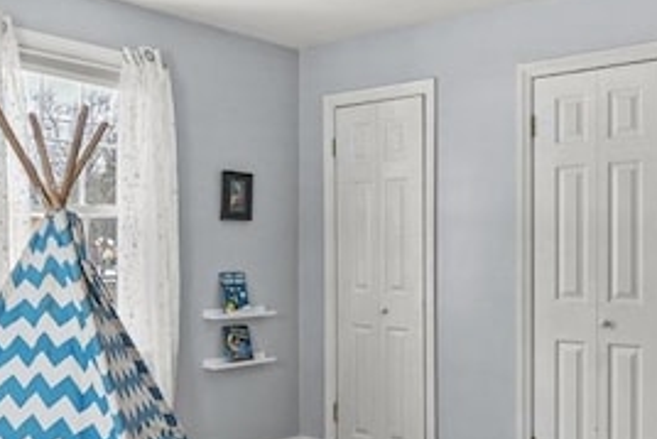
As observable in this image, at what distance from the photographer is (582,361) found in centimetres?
381

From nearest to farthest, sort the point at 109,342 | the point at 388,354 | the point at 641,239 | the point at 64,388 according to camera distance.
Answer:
the point at 64,388, the point at 109,342, the point at 641,239, the point at 388,354

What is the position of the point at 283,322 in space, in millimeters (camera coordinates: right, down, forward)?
(-261, 604, 4893)

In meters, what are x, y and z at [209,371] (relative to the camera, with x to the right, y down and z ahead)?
(-0.63, 0.81, 4.46)

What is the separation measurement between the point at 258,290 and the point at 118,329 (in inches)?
79.7

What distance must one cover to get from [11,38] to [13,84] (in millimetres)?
191

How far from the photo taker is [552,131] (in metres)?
3.94

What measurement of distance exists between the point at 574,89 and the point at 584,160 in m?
0.33

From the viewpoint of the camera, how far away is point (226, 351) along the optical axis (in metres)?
4.55

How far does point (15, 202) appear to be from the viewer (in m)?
3.65

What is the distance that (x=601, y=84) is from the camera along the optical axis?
12.5 ft

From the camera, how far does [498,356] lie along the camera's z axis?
4.11 m

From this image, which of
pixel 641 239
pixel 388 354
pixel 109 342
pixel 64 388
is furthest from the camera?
pixel 388 354

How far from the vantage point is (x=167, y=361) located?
161 inches

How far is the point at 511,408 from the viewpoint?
13.3 ft

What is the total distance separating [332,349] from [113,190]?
1550 millimetres

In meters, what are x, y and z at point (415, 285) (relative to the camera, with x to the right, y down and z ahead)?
(0.46, 0.36, 4.45)

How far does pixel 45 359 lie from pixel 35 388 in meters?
0.08

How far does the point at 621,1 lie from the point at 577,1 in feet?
0.71

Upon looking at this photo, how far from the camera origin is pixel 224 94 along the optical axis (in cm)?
461

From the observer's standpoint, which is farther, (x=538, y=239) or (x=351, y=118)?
(x=351, y=118)

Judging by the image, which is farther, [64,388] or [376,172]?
[376,172]
